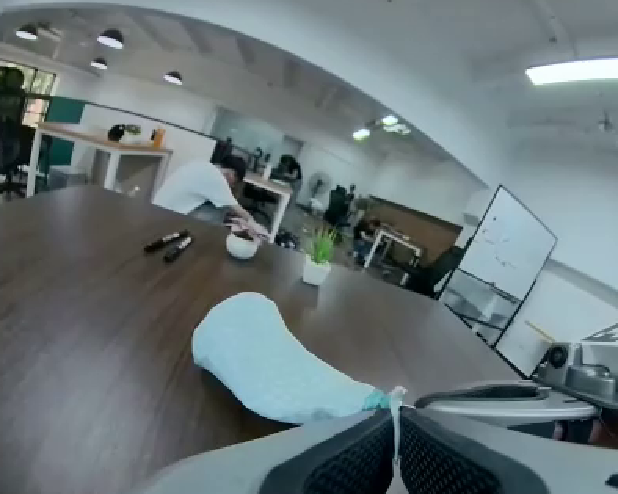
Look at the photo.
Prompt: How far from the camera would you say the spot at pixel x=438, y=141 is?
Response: It's 263.9 centimeters away.

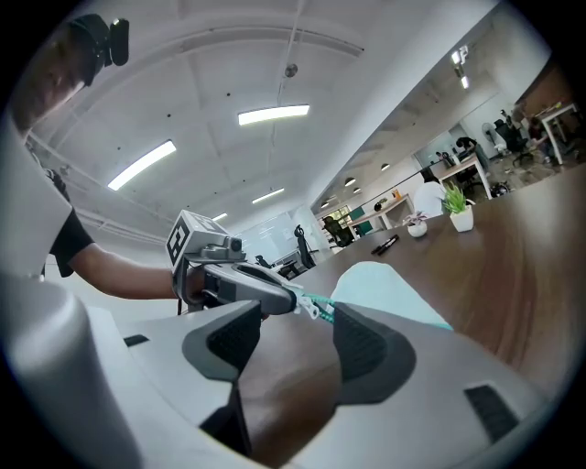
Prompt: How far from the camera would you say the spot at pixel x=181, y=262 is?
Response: It's 13.2 centimeters away.

